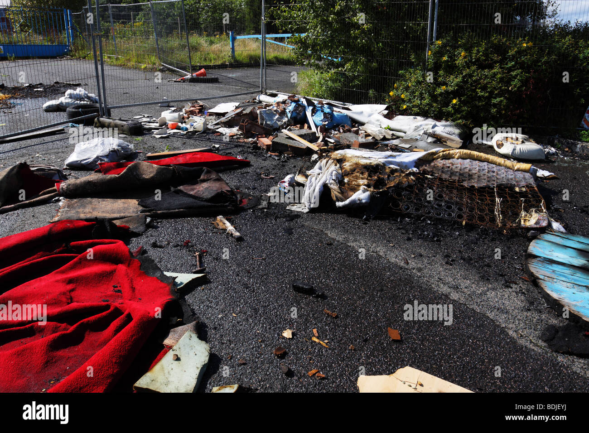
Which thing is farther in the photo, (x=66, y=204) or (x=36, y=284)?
(x=66, y=204)

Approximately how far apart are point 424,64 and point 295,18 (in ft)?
13.2

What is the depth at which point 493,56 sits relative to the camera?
774cm

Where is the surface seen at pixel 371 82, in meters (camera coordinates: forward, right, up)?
(9.58, 1.82, 3.16)

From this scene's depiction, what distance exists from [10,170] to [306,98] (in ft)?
19.3

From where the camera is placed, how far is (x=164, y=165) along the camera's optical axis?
5.92 meters

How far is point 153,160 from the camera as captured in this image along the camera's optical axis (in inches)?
258

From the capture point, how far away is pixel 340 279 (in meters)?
3.72

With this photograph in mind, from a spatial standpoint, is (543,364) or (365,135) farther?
(365,135)

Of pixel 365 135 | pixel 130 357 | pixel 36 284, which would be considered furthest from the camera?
pixel 365 135

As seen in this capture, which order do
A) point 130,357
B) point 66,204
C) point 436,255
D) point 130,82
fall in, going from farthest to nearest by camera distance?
1. point 130,82
2. point 66,204
3. point 436,255
4. point 130,357

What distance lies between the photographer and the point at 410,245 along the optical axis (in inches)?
171

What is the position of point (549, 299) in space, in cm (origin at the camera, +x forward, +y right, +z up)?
(334, 209, -68)

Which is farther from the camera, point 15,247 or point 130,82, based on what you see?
point 130,82

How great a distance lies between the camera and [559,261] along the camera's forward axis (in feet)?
12.5

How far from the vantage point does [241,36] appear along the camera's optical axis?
39.6 ft

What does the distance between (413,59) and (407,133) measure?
1942mm

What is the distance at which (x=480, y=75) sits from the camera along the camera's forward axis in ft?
25.3

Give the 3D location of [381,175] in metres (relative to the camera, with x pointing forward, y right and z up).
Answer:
(5.19, 1.11, 0.53)

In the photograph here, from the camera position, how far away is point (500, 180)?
16.5 ft

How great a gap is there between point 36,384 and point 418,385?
2.37m
